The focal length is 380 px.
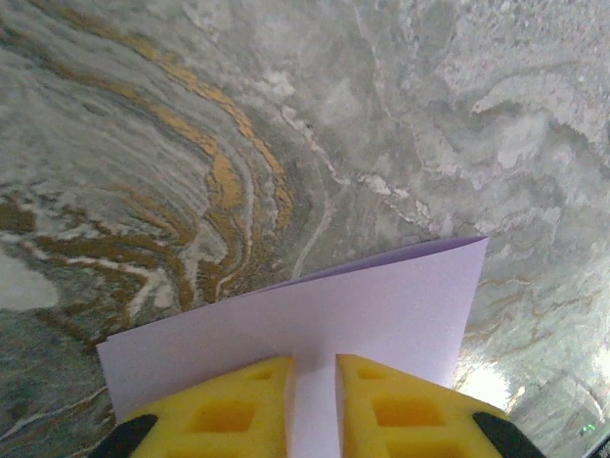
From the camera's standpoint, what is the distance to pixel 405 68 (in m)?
0.081

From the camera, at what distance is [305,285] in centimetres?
8.6

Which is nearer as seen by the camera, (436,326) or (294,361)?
(294,361)

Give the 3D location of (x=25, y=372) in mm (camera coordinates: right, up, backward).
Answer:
(-45, -23, -61)

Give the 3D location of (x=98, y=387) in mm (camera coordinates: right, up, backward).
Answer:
(-37, -28, -68)

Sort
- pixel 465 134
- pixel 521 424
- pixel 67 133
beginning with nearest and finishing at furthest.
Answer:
pixel 67 133
pixel 465 134
pixel 521 424

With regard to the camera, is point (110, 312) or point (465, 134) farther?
point (465, 134)

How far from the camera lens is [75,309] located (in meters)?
0.062

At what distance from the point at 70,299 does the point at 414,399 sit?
62mm

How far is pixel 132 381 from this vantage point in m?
0.072

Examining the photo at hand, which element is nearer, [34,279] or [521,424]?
[34,279]

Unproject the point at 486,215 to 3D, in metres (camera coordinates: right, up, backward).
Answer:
(0.055, 0.004, -0.116)

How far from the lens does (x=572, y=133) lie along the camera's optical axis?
12.8 centimetres

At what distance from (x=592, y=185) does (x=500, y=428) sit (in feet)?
0.435

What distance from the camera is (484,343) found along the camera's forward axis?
14.4 cm

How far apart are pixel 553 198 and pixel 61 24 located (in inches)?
5.87

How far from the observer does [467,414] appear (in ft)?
0.205

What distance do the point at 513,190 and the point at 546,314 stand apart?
0.268 ft

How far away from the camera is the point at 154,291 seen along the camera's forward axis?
2.69 inches

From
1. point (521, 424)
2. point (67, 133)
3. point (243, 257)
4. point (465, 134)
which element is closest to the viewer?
point (67, 133)

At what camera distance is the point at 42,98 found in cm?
5.1

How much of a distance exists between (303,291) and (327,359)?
25 millimetres

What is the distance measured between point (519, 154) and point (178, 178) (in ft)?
0.331
